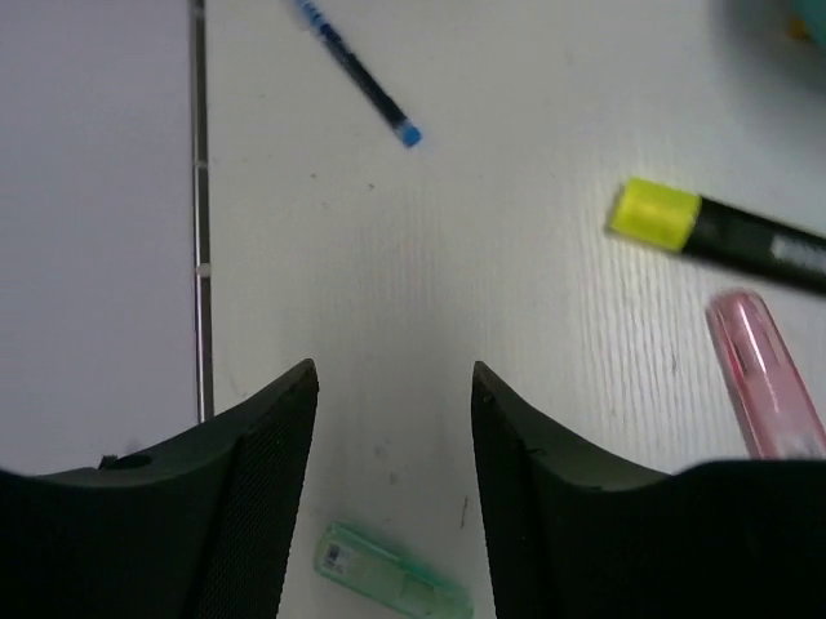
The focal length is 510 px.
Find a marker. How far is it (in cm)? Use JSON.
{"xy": [675, 219], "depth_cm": 22.6}
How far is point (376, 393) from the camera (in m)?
0.271
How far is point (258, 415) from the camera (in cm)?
10.1
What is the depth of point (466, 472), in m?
0.258
